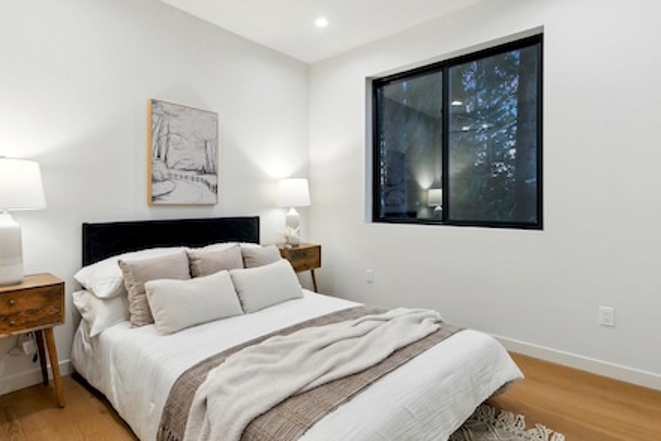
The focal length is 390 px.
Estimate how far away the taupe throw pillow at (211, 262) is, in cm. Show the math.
Edges: (189, 264), (242, 255)
True size ≈ 36.3 cm
Apparent size = √((242 − 189)² + (264 − 255)²) = 54 px
Distance from the camera = focal length × true size / apparent size = 390 × 36.3 / 54 = 262.2 cm
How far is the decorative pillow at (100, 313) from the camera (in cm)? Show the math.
Edges: (72, 303), (127, 303)
True size ≈ 31.9 cm
Apparent size = 127 − 72 = 55 px
Distance from the camera = focal length × true size / apparent size = 390 × 31.9 / 55 = 226.2 cm
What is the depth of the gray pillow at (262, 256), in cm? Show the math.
Edges: (242, 256), (279, 250)
True size ≈ 28.4 cm
Apparent size = √((279 − 242)² + (256 − 250)²) = 37 px
Distance from the camera = focal length × true size / apparent size = 390 × 28.4 / 37 = 299.4 cm
